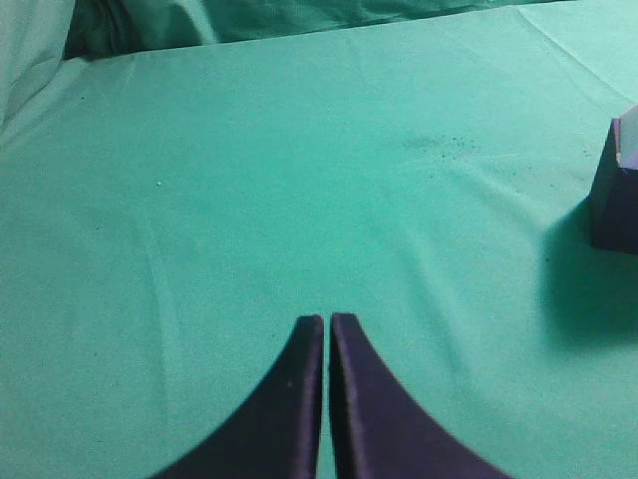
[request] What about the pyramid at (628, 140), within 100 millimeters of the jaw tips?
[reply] No
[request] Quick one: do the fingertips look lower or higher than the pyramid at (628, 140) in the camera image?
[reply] Lower
